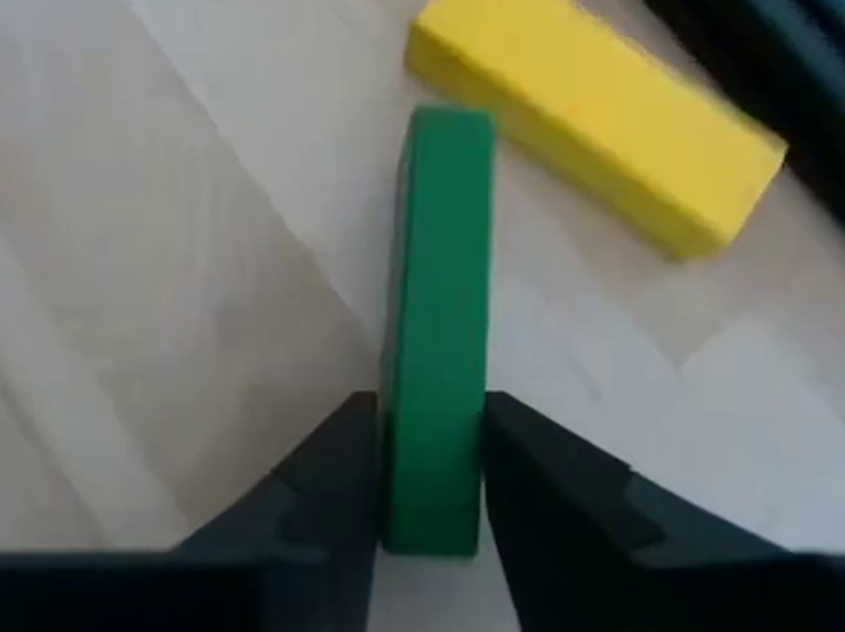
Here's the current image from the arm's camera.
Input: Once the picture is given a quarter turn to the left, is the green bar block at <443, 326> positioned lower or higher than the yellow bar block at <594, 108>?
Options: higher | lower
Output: lower
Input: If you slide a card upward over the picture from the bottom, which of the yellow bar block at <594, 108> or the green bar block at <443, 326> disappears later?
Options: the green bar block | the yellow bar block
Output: the yellow bar block
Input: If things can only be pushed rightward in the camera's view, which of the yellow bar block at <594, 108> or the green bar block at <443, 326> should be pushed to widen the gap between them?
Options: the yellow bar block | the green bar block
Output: the yellow bar block
